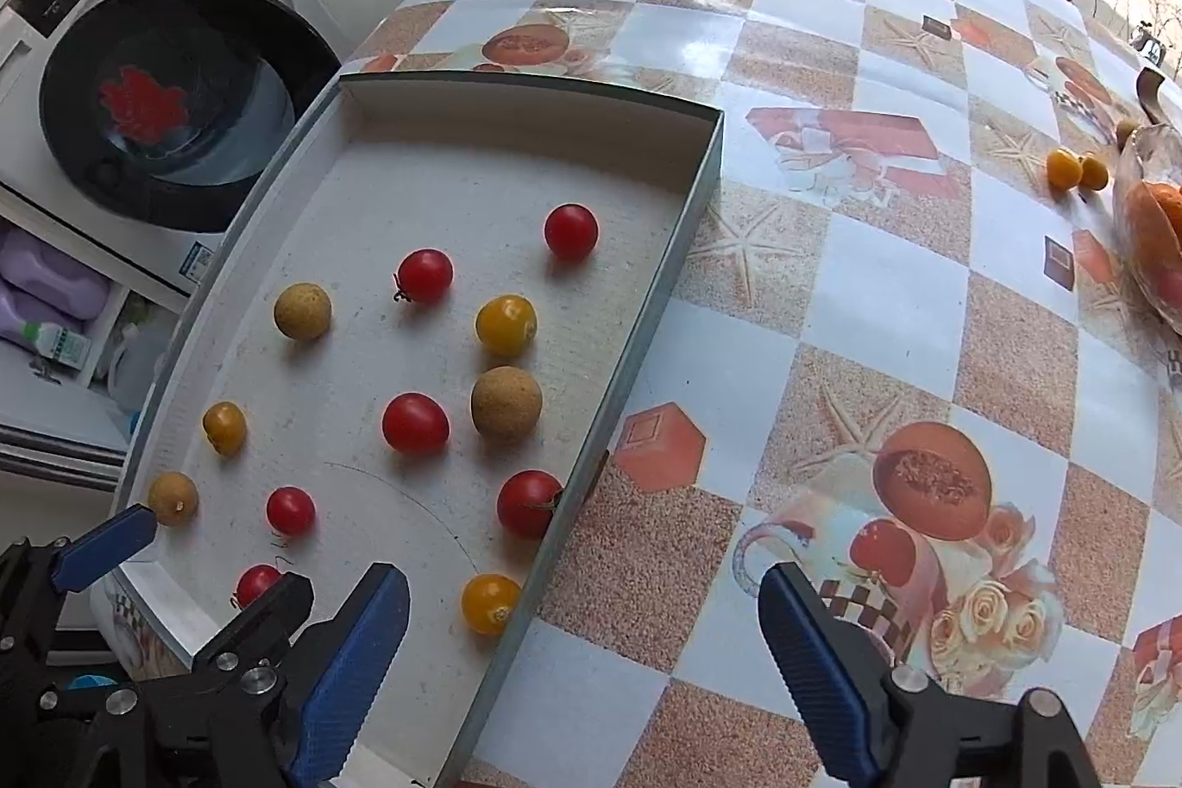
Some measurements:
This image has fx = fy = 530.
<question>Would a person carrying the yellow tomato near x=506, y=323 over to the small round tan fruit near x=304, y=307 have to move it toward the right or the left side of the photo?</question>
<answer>left</answer>
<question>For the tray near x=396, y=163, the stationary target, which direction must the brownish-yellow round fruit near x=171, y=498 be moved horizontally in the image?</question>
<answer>right</answer>
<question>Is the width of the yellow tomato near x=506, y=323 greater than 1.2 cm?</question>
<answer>yes</answer>
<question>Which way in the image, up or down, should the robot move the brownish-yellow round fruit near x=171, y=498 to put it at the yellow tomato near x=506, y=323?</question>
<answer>up</answer>
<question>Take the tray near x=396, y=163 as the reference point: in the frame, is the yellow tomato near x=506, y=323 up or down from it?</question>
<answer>down</answer>
